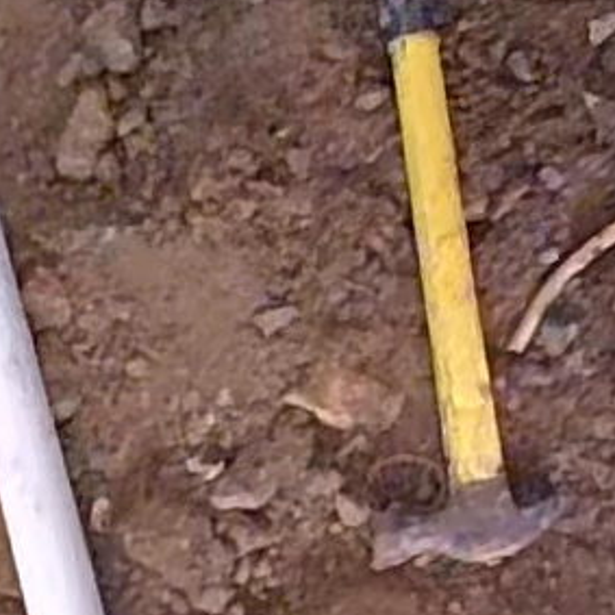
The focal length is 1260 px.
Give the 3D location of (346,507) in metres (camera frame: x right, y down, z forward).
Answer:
(0.019, 0.096, 0.611)

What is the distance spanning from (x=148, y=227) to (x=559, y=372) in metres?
0.22

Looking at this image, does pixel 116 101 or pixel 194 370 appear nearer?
pixel 194 370

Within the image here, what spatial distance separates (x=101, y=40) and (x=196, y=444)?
0.807 feet

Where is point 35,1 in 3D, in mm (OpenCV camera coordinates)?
(-157, -178, 749)

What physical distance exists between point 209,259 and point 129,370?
2.69 inches

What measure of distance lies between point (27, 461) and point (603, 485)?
0.28 m

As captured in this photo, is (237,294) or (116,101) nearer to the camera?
(237,294)

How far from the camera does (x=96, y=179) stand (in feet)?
2.24

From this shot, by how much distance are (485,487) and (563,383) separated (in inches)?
2.76

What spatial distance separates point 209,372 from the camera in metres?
0.63

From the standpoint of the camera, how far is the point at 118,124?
27.31 inches

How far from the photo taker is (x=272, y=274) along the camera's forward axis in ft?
2.07

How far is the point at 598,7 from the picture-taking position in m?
0.69

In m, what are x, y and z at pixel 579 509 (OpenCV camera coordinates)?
(0.133, 0.099, 0.609)

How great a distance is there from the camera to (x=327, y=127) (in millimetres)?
661

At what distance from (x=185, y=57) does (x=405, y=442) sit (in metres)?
0.24

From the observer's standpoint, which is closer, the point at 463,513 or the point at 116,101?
the point at 463,513

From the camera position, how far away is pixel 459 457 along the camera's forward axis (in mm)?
599

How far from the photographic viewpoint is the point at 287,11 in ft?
2.20

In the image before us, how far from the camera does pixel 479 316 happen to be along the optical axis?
61.3cm
